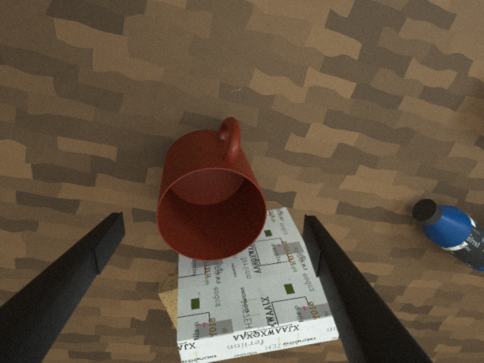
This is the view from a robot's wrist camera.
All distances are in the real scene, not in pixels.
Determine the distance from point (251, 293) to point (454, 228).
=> 0.27 metres
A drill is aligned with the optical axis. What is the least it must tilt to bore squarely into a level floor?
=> 29°
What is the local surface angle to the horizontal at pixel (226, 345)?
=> 0°
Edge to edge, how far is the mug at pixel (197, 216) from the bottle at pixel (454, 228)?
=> 0.22 metres
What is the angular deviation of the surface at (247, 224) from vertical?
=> 1°
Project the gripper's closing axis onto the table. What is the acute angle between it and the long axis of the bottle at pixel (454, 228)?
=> 35°
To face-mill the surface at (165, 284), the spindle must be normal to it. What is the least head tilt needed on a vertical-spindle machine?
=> 90°
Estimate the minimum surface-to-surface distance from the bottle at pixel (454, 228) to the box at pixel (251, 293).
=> 0.16 metres
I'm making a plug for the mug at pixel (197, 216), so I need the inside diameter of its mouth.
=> 0.09 metres
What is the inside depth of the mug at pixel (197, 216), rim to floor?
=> 0.09 metres
